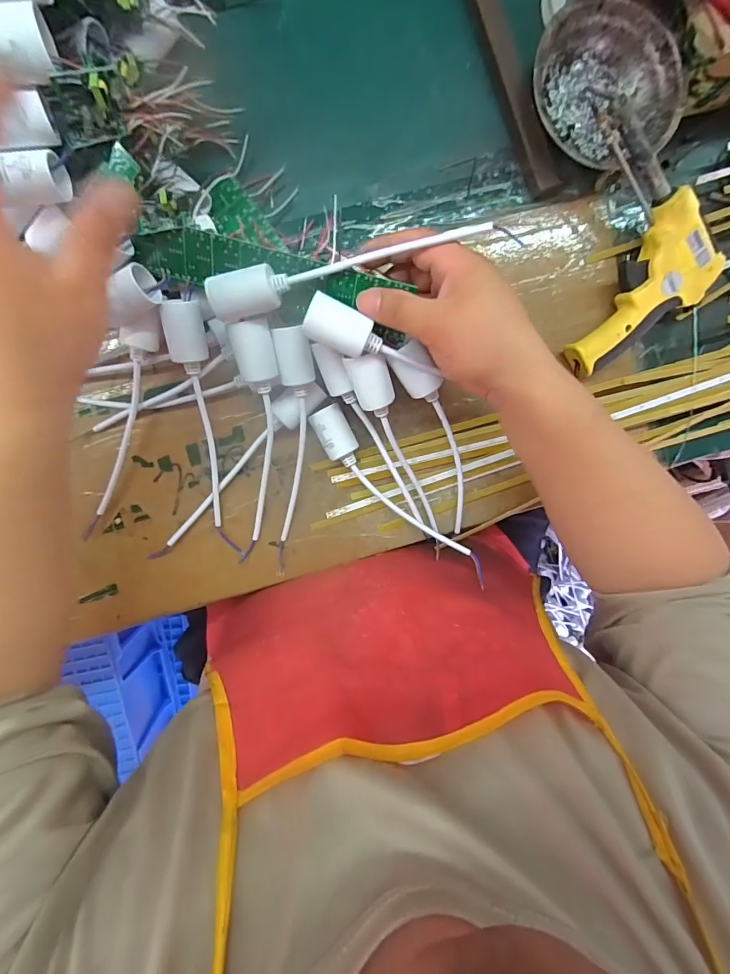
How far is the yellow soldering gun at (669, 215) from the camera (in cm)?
37.7
